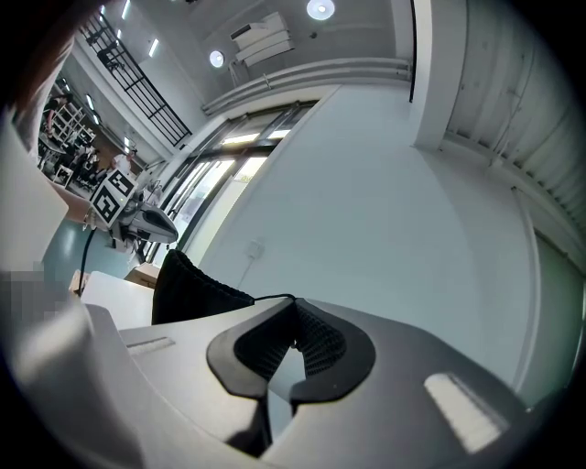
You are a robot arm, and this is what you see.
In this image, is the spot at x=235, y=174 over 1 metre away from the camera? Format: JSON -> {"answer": true}
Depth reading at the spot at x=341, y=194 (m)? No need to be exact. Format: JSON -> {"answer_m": 0.79}
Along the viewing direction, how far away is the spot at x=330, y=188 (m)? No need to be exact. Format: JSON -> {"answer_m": 0.84}
